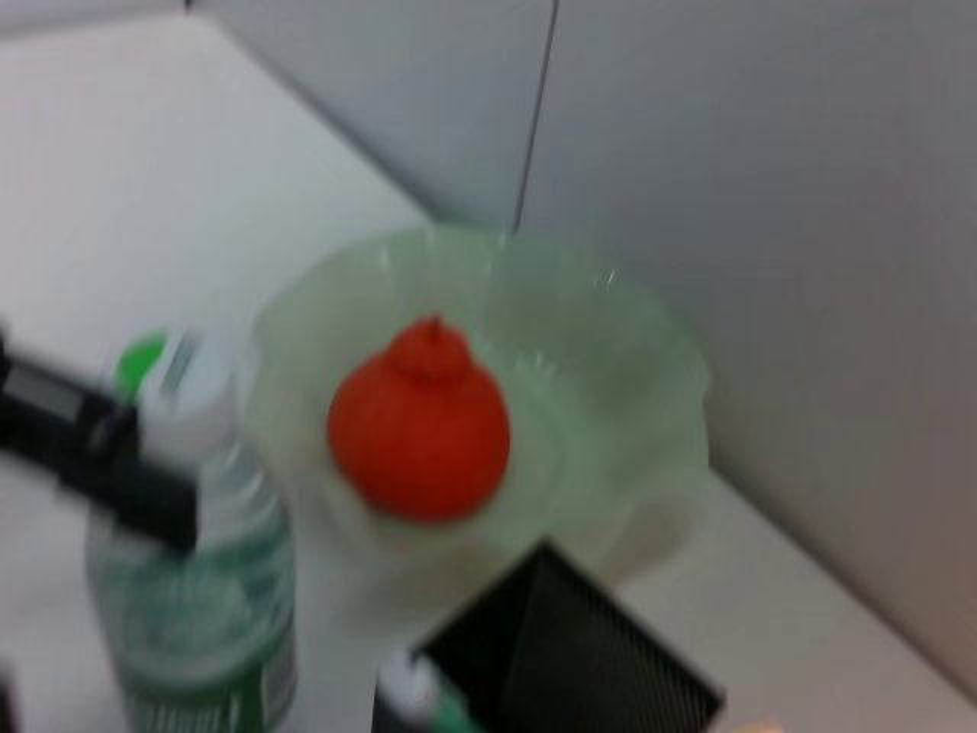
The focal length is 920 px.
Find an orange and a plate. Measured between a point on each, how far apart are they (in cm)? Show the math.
Orange: at (419, 419), depth ≈ 40.3 cm
Plate: at (641, 368), depth ≈ 47.8 cm
Offset in the image plane ≈ 11.1 cm
Depth offset = 47.8 - 40.3 = 7.5 cm
Total distance = √(offset in the image plane² + depth offset²) = √(11.1² + 7.5²) = 13.4 cm
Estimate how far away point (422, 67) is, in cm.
59.9
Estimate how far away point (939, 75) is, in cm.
35.3
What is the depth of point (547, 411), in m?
0.491
